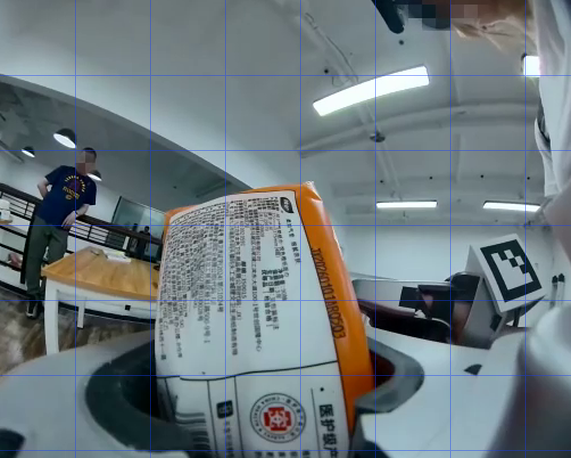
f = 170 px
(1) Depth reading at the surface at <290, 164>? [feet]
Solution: 10.6 ft
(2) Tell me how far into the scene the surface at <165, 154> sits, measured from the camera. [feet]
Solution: 13.4 ft
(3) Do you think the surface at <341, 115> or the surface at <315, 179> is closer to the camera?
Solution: the surface at <341, 115>
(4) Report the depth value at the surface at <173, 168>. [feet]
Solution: 15.5 ft
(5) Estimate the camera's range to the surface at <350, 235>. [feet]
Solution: 16.8 ft
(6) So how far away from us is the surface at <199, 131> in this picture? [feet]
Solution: 6.2 ft
